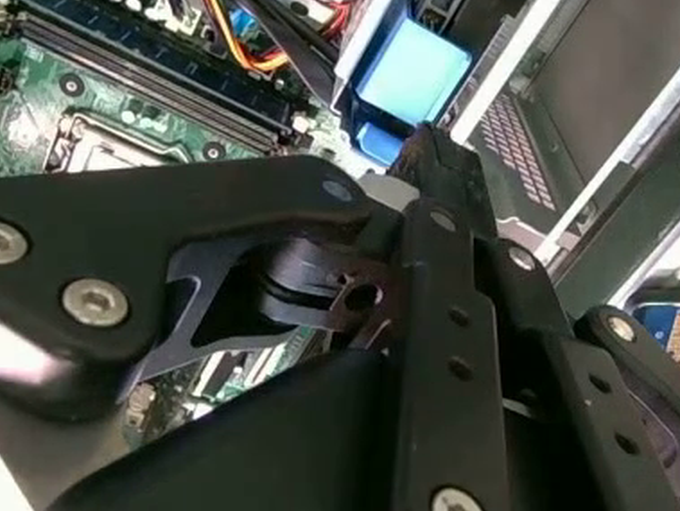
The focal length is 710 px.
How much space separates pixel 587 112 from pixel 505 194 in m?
0.070

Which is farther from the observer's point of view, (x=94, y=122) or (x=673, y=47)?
(x=94, y=122)

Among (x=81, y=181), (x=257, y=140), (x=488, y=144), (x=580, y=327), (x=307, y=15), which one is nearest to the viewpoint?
(x=81, y=181)

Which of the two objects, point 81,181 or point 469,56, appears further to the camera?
point 469,56

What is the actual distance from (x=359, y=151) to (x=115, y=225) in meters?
0.129

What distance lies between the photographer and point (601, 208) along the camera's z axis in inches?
7.90

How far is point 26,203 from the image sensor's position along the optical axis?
0.265 ft

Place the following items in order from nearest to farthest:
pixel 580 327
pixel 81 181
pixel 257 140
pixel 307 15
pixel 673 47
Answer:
pixel 81 181, pixel 580 327, pixel 673 47, pixel 307 15, pixel 257 140

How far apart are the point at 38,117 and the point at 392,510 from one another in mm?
349

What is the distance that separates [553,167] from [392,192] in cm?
16.7

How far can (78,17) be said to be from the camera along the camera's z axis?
1.004 ft

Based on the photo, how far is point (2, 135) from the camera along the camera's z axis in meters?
0.369

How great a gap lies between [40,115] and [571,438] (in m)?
0.341

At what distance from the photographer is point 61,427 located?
7.2 centimetres

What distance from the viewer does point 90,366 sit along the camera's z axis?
6.9 cm

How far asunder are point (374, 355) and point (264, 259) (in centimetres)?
2.6

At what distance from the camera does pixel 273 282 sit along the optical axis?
0.362 feet

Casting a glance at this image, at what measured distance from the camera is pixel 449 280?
10.0 centimetres

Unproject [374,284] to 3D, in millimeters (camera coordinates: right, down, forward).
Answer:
(5, 4, 110)

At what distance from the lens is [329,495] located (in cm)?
7.0

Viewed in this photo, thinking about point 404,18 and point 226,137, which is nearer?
point 404,18

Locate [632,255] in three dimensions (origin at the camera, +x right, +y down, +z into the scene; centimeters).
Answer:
(8.6, 0.0, 20.4)

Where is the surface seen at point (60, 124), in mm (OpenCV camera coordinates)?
(-140, -66, 361)
